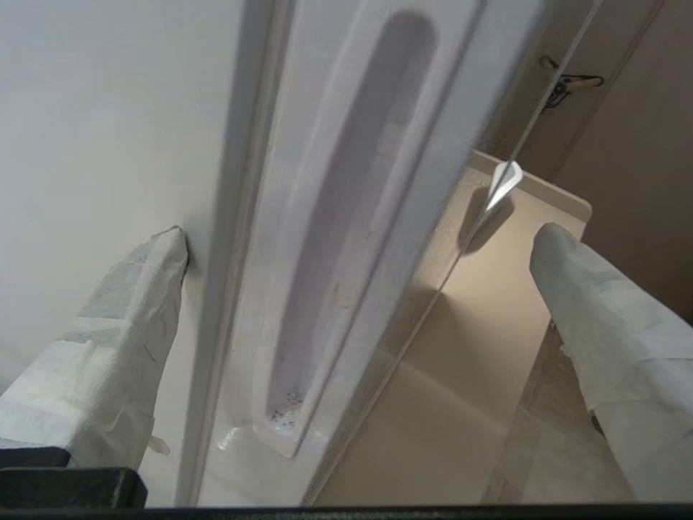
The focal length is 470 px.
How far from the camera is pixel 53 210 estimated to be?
16.5 cm

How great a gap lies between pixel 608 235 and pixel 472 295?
1444mm

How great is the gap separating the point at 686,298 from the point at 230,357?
6.428 feet

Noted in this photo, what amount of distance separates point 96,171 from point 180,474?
0.448 ft

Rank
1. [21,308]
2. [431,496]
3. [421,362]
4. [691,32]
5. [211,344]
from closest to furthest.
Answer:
1. [211,344]
2. [21,308]
3. [431,496]
4. [421,362]
5. [691,32]

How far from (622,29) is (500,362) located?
4.966 feet

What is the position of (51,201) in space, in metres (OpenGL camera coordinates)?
(-0.106, 0.021, -0.163)

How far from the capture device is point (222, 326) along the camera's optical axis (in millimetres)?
157

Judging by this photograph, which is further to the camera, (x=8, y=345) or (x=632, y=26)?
(x=632, y=26)

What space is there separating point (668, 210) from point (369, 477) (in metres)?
1.71

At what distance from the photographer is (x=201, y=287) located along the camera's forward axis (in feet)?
0.48

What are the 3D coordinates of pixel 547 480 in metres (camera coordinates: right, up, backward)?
(0.571, -0.630, -1.356)

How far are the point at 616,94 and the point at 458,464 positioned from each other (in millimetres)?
1621

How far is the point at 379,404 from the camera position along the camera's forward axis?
39.4 cm

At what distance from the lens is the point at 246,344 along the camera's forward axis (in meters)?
0.15

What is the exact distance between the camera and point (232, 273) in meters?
0.14

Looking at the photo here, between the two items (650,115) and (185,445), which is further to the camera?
(650,115)

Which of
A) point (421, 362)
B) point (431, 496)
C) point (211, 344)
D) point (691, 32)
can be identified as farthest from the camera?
point (691, 32)

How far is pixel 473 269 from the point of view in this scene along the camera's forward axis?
23.85 inches

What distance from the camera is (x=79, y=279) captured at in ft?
0.58

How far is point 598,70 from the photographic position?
1.60 meters

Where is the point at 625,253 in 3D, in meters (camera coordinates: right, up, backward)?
(1.005, 0.022, -1.745)
